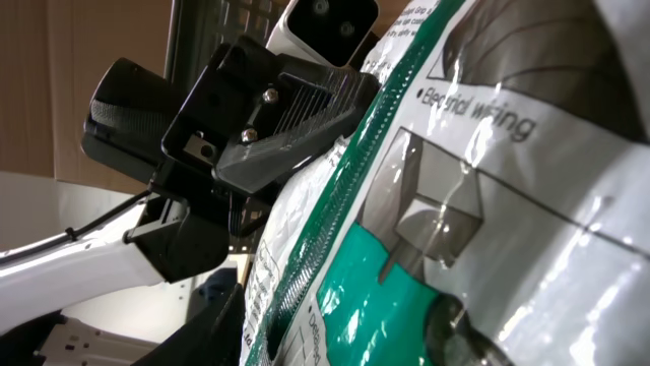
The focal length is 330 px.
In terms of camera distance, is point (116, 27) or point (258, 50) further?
point (116, 27)

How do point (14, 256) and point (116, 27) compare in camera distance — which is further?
point (116, 27)

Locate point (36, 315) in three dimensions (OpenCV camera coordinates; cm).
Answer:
(-24.2, 11.3, 27.7)

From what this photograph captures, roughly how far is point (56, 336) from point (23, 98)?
0.72m

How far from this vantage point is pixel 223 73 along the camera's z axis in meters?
0.16

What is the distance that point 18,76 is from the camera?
0.77 meters

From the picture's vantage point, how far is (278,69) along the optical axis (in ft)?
0.50

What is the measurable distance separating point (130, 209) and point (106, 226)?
0.075 ft

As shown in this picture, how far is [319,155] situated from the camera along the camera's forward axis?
116 millimetres

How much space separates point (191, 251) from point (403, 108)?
22.8cm

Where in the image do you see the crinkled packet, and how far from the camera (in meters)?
[488,202], 0.056 meters

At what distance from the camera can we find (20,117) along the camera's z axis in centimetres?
79.5

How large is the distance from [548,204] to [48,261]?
0.33 m

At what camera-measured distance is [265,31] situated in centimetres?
37.8

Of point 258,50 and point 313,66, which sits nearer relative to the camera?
point 313,66

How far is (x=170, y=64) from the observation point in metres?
0.35

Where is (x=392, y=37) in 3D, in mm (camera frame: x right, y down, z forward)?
(22, -45, 101)

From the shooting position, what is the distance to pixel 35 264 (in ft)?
0.85
